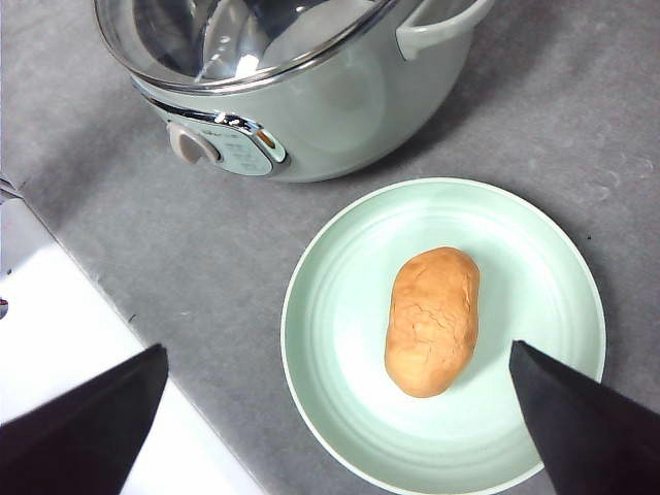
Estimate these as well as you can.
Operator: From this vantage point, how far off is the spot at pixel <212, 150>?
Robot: 31.3 centimeters
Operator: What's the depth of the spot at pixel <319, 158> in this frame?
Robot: 31.6 centimeters
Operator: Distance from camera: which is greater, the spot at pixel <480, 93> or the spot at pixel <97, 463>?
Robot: the spot at pixel <480, 93>
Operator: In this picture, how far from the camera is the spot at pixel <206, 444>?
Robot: 34.2 centimeters
